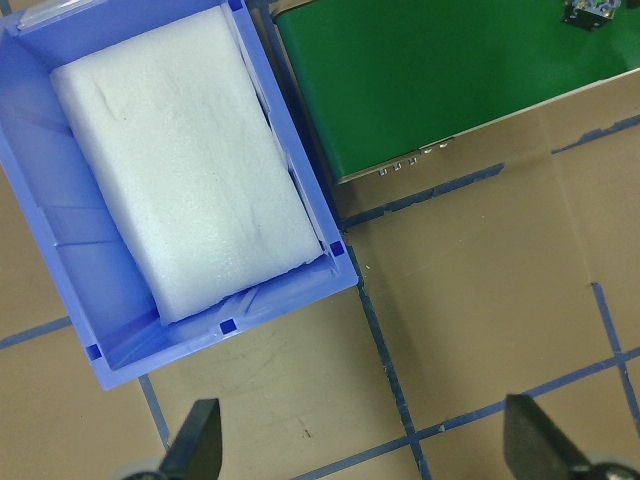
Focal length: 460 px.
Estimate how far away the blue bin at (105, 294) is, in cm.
33.1
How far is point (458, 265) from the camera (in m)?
0.483
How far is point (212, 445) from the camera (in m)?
0.135
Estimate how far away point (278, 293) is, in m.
0.365
